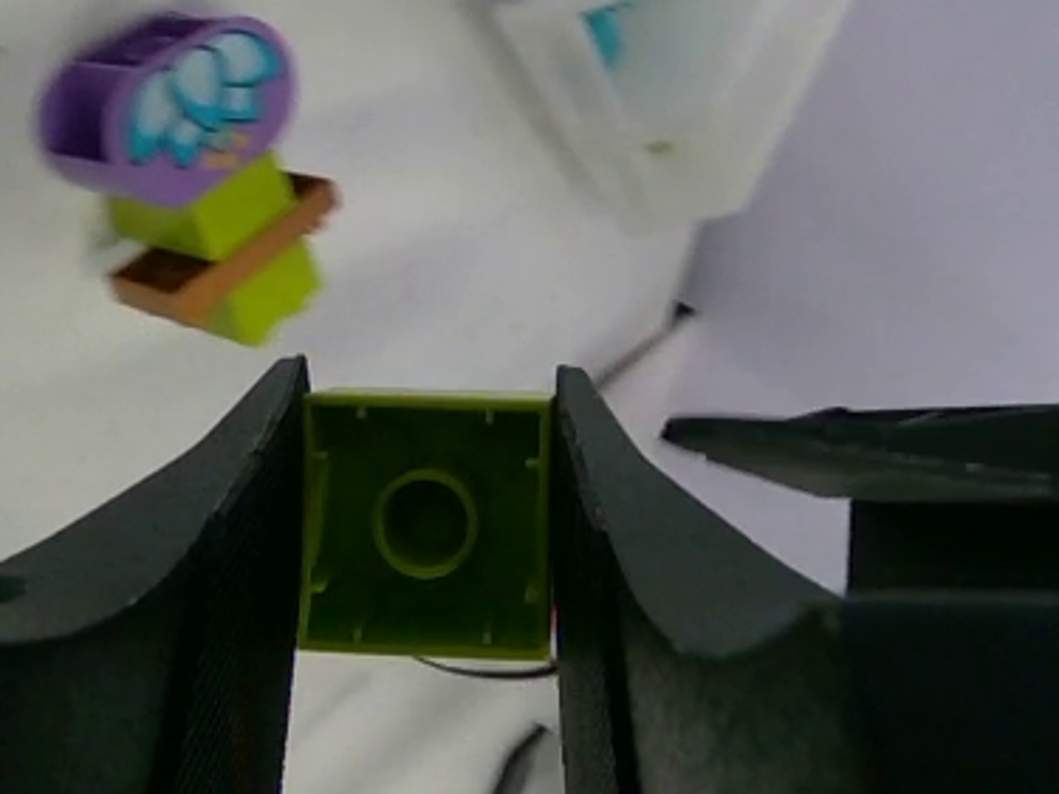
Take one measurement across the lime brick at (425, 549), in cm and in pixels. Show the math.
Physical size ~ 3.1 cm
Endpoints: (424, 655), (428, 395)
Apparent size = sqrt((428 - 424)**2 + (655 - 395)**2) = 260 px
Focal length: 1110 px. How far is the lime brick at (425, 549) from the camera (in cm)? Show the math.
Depth = focal length * physical size / apparent size = 1110 * 3.1 / 260 = 13.2 cm
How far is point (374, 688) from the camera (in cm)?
65.8
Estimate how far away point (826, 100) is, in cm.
79.4
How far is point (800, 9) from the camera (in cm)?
60.9
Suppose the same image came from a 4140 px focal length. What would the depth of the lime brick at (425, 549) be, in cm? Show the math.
Depth = focal length * physical size / apparent size = 4140 * 3.1 / 260 = 49.4 cm
